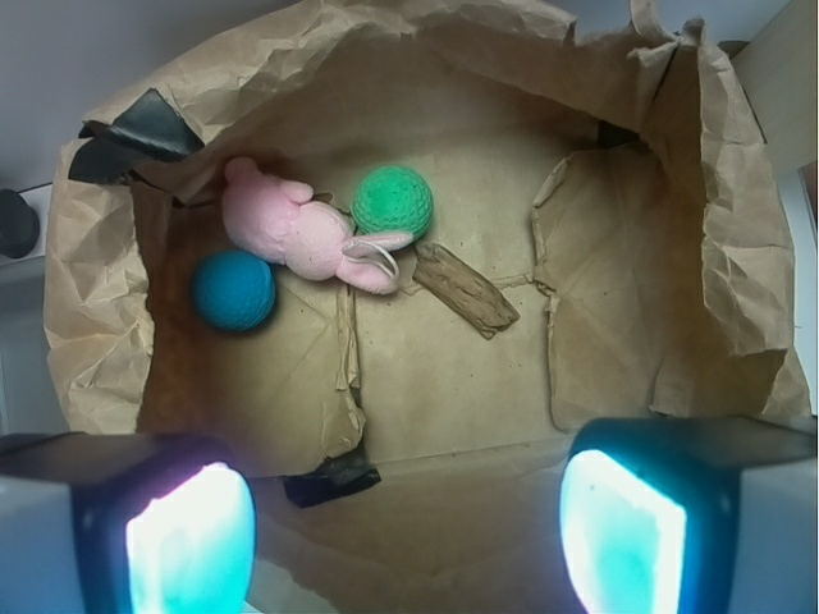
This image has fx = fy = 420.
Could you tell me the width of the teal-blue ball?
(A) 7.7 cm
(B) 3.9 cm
(B) 3.9 cm
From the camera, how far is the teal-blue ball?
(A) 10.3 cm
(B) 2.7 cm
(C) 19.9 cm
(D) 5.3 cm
(C) 19.9 cm
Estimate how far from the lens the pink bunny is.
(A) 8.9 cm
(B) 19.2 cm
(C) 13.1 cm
(B) 19.2 cm
